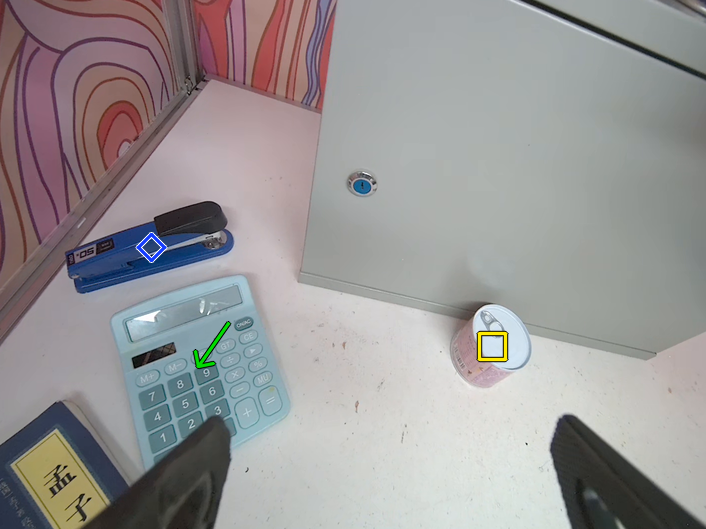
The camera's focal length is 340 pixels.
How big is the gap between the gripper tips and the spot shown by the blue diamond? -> 36.0 centimeters away.
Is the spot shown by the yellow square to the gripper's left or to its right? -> Right, judging by the image.
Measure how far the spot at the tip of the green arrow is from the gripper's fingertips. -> Something like 28.8 centimeters.
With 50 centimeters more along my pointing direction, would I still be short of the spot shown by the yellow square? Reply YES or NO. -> NO
